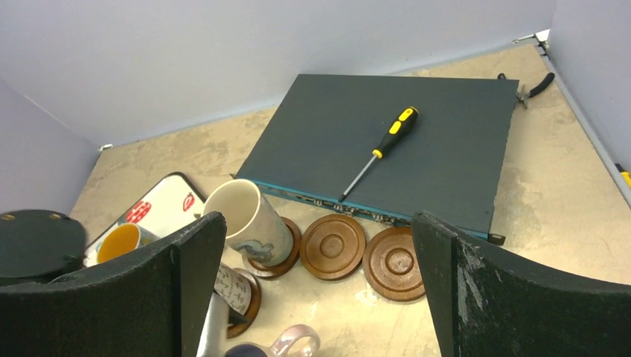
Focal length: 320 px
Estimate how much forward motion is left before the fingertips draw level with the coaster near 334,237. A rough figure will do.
18 centimetres
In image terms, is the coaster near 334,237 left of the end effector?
no
